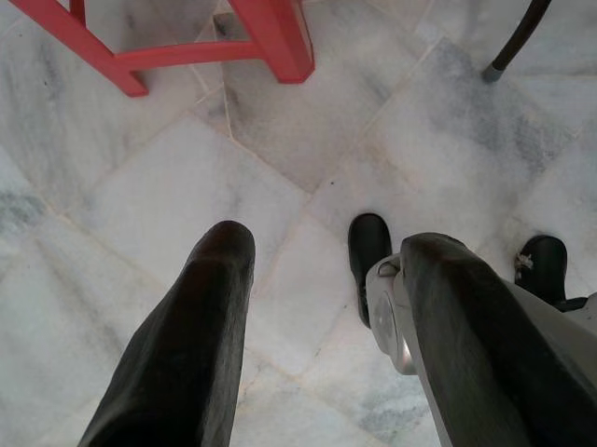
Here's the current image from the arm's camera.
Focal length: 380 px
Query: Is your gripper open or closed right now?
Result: My gripper is open.
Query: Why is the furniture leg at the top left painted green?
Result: It's red, not green.
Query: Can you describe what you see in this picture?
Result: I'm looking down at a pale marble tiled floor, with my two dark gripper fingers in front, red furniture legs at the top, and black shoes and a silver-grey object on the right.
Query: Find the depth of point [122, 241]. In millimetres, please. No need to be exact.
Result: about 683 millimetres
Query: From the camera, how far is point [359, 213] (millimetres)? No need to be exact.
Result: about 642 millimetres
